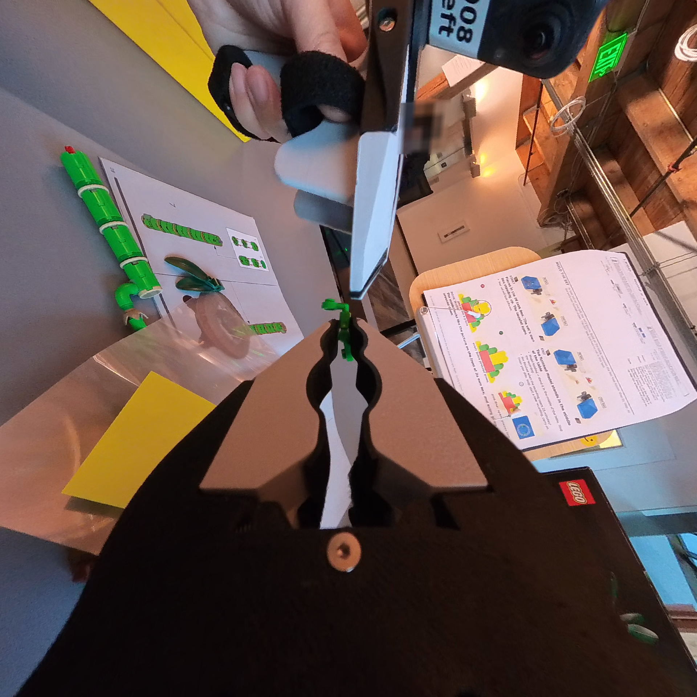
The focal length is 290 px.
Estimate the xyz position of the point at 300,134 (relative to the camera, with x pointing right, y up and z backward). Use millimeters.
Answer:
(-23, 102, -139)

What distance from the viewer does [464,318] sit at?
0.491m

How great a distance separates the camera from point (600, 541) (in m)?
0.293

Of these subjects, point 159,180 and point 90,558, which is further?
point 159,180

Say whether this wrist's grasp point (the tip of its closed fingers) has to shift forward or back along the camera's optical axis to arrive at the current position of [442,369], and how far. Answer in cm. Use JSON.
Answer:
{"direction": "forward", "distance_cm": 31.3}

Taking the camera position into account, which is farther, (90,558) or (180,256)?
(180,256)

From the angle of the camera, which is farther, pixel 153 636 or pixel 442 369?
pixel 442 369

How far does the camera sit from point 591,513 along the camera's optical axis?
30.8 centimetres

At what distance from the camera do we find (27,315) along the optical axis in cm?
15.8

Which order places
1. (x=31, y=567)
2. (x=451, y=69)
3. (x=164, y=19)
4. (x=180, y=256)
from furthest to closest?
1. (x=451, y=69)
2. (x=164, y=19)
3. (x=180, y=256)
4. (x=31, y=567)

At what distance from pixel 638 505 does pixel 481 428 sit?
16.899 ft

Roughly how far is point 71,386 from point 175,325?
0.093 metres

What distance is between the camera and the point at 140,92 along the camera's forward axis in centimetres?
29.0

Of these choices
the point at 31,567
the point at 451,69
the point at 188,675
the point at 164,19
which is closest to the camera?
the point at 188,675

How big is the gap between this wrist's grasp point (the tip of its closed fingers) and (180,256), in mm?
197

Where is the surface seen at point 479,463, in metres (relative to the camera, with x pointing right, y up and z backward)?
(0.031, -0.027, -0.069)

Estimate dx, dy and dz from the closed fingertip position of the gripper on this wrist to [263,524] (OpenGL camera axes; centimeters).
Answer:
(-1.5, -4.8, 9.6)

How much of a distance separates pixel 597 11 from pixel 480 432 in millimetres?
194

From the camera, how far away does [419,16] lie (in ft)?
0.413

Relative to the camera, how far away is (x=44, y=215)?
0.594 ft

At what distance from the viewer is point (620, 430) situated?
3625mm

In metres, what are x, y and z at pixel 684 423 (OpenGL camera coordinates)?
(3.818, -0.857, -3.327)

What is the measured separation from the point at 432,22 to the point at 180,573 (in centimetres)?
25.7

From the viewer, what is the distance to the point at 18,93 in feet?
0.630

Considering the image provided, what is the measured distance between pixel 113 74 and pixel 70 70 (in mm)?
49

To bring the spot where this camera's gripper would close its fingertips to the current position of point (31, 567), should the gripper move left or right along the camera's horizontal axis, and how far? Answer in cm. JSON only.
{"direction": "left", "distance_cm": 14.0}

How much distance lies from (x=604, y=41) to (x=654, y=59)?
2.527 feet
